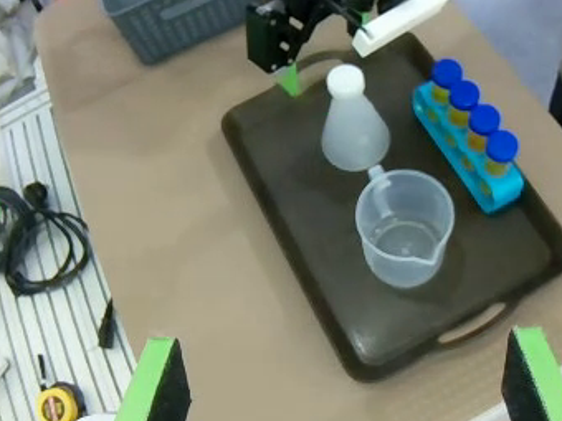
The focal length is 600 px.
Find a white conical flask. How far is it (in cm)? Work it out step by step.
Pixel: (356, 139)
Endpoints: (326, 118), (381, 118)
Span in the image = 381 - 326 = 55 px
True span: about 6.3 cm
Distance from the camera = focal length * true span / span in the image = 600 * 6.3 / 55 = 68.7 cm
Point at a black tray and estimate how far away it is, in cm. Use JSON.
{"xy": [503, 255], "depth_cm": 66.5}
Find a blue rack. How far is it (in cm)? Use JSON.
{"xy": [491, 190], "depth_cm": 64.6}
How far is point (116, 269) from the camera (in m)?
0.71
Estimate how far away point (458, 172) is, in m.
0.71
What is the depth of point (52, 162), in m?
0.96
